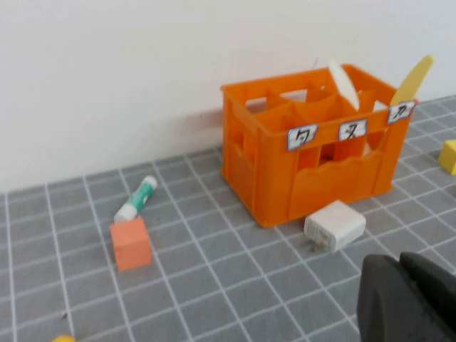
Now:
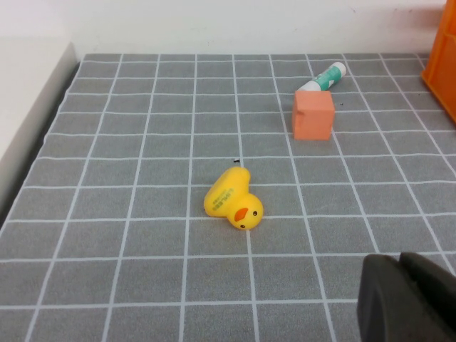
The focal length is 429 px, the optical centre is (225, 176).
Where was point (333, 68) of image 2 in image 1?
[145, 183]
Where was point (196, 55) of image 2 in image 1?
[6, 194]
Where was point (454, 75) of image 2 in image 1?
[242, 176]
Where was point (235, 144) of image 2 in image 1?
[60, 296]
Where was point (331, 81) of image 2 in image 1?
[145, 198]
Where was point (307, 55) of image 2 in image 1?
[121, 171]
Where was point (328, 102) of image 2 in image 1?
[141, 231]
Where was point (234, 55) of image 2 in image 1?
[47, 185]
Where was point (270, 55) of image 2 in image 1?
[85, 176]
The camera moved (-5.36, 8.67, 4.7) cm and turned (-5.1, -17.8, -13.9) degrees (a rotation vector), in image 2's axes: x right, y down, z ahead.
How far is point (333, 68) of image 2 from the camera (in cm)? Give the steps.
Same point in image 1: (145, 183)
Lens distortion: small
Corrected for the turn = (145, 183) rotated by (5.1, 17.8, 13.9) degrees = (284, 142)
Parallax in y = 142 − 68 = 74 px
Pixels from centre = 142 − 176 = -34 px
Depth = (focal length × move down − pixels from centre × move ahead) ÷ parallax = (429 × 8.67 − (-34) × 4.7) ÷ 74 = (3719.43 − (-159.8)) ÷ 74 = 3879.23 ÷ 74 = 52.4 cm
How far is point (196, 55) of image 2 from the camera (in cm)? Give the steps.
Same point in image 1: (6, 194)
Lens distortion: small
Corrected for the turn = (6, 194) rotated by (5.1, 17.8, 13.9) degrees = (160, 123)
Parallax in y = 123 − 55 = 68 px
Pixels from centre = 123 − 176 = -53 px
Depth = (focal length × move down − pixels from centre × move ahead) ÷ parallax = (429 × 8.67 − (-53) × 4.7) ÷ 68 = (3719.43 − (-249.1)) ÷ 68 = 3968.53 ÷ 68 = 58.4 cm
